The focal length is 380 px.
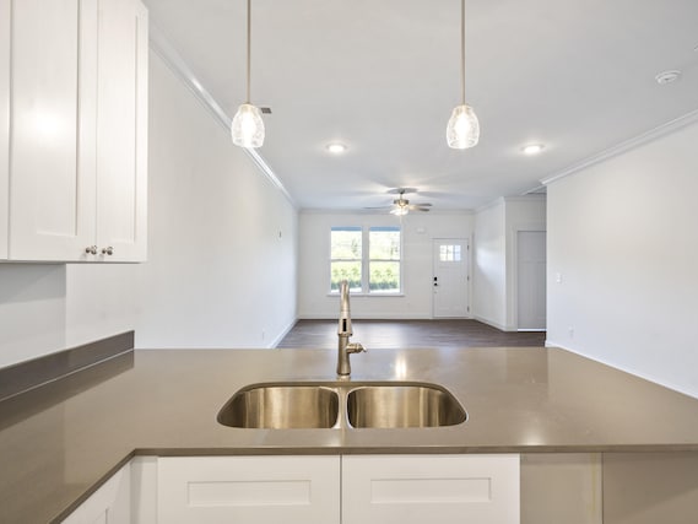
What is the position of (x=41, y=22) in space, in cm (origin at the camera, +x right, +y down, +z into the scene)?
(-76, -59, 94)

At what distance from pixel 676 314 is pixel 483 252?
482 centimetres

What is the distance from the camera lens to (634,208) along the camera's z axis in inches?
160

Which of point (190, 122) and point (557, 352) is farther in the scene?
point (190, 122)

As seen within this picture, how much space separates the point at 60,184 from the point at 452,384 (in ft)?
4.37

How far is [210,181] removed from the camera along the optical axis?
3.01 m

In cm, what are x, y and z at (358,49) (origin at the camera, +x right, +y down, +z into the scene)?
(6, -129, 229)

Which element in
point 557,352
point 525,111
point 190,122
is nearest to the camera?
point 557,352

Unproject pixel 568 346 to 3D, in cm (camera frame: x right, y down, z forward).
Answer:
(311, 120, 533)

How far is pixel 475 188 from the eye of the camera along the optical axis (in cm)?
640

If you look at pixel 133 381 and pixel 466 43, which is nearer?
pixel 133 381

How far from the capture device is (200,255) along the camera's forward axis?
111 inches

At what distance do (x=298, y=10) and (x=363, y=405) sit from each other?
1931 mm

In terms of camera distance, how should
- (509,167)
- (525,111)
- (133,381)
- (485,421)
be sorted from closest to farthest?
(485,421) < (133,381) < (525,111) < (509,167)

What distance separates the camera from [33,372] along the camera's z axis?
125 centimetres

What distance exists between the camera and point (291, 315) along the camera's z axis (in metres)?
7.57

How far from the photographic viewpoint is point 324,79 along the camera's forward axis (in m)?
2.65

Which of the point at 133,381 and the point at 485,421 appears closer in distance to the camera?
the point at 485,421

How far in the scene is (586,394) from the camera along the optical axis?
3.98ft

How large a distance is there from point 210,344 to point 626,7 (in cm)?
335

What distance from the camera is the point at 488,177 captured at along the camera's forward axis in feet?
18.4

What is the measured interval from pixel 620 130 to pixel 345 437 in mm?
4219

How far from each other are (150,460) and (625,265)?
4.88m
